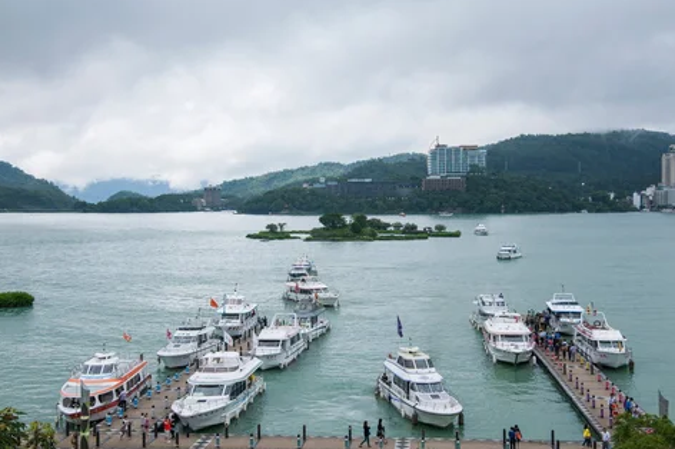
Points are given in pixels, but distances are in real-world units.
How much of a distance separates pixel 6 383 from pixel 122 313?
1040 inches

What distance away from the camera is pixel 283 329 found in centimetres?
5146

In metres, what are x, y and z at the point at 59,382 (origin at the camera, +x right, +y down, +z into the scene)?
(-17.32, 9.85, 45.98)

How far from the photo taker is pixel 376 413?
38328 mm

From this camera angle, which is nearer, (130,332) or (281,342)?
(281,342)

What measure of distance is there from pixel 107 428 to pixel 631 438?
78.8 feet

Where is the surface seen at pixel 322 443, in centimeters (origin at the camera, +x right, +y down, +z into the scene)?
(-66, 965, 3238)

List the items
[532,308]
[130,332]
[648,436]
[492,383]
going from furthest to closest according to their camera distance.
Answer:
1. [532,308]
2. [130,332]
3. [492,383]
4. [648,436]

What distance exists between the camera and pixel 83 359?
5182cm

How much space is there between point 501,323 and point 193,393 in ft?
78.6

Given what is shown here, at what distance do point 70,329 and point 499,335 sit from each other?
3766 cm

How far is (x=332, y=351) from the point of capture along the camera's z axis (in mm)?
54781

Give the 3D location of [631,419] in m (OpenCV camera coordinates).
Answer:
(8.77, 5.83, 21.90)

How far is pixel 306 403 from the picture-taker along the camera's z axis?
4086 cm

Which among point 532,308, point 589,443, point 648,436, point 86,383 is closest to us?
point 648,436

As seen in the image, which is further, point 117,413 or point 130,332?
point 130,332

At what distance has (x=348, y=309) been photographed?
7482cm

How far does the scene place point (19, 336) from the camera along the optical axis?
203 feet

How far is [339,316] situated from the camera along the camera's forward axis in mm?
70707

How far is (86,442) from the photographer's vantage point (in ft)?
103

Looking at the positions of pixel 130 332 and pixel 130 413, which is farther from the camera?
pixel 130 332

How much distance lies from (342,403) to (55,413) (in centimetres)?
1535

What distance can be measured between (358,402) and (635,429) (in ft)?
69.0
